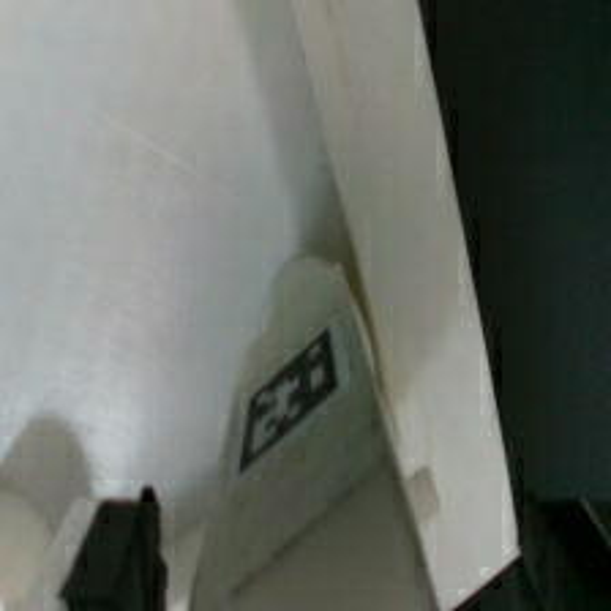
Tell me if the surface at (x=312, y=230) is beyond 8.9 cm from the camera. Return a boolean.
True
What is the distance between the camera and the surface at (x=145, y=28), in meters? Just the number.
0.126
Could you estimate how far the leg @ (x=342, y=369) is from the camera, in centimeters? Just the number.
8.0
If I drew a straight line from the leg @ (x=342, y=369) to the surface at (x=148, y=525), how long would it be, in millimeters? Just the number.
39
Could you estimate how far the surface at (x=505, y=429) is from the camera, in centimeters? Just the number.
15.3
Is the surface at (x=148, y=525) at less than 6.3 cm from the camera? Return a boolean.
False
